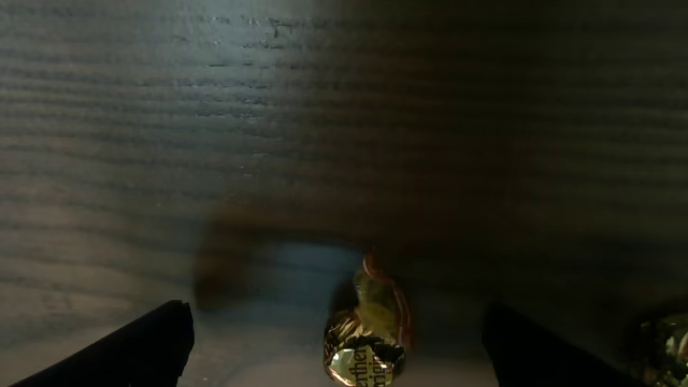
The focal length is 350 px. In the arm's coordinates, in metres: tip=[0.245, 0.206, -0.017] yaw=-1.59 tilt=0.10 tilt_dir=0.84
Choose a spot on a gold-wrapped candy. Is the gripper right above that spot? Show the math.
Gold-wrapped candy: at (367, 330)
Spot straight below the gripper: (343, 304)
Error right in the image ≈ 0.007 m
Error up in the image ≈ 0.005 m, after correcting for the viewing angle (in raw pixels, the point is below the landing spot)
Image right, in the arm's axes = (cos(yaw), sin(yaw)) = (cos(-1.59), sin(-1.59)) = (-0.019, -1.000)
Image up, in the arm's axes = (-sin(yaw), cos(yaw)) = (1.000, -0.019)
Move = error right * image right + error up * image up = 0.007 * (-0.019, -1.000) + 0.005 * (1.000, -0.019) = (0.005, -0.007) m
Target = tip + move = (0.245, 0.206) + (0.005, -0.007) = (0.250, 0.199) m
Distance to move = sqrt(0.005^2 + (-0.007)^2) = 0.009 m
Lined up (within 0.02 m)? 0.009 < 0.02, so yes
